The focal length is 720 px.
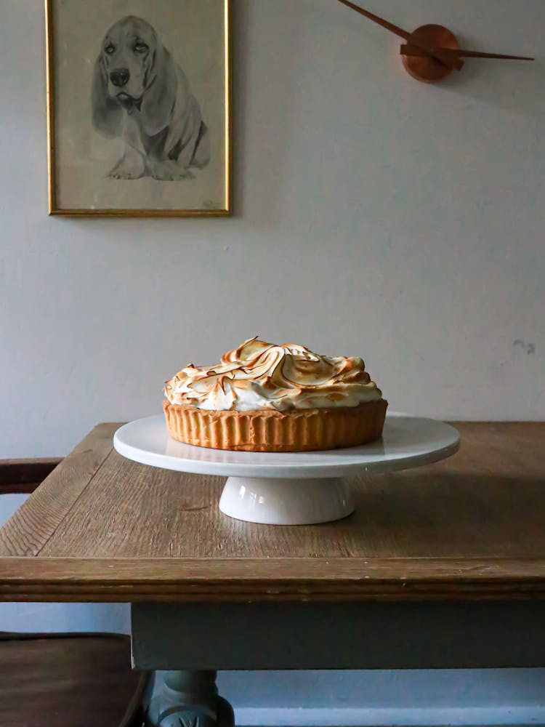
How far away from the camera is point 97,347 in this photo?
1.45m

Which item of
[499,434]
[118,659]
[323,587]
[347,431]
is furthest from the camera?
[499,434]

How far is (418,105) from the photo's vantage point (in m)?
1.42

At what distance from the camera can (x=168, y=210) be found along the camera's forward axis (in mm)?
1408

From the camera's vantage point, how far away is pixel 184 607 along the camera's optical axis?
0.67m

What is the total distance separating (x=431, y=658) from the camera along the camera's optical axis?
0.68 meters

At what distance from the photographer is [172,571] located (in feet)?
2.21

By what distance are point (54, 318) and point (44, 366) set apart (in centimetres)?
10

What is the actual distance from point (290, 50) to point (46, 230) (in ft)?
1.95

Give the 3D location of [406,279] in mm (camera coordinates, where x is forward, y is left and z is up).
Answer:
(1445, -270, 169)

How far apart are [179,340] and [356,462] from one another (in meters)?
0.78

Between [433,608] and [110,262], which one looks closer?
[433,608]

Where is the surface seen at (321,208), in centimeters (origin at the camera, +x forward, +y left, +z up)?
(143, -10, 31)

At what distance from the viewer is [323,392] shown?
814 millimetres

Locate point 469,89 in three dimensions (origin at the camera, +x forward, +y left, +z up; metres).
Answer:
(1.42, -0.39, 0.54)

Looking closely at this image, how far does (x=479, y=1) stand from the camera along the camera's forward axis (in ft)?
4.64

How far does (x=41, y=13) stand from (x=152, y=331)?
0.65 m

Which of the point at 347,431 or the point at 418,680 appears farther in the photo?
the point at 418,680

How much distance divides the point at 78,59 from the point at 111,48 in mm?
68

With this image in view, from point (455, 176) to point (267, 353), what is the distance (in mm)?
750

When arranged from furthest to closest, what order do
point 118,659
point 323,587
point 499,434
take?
point 499,434 → point 118,659 → point 323,587

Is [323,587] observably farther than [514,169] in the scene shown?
No

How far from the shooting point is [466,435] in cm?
132
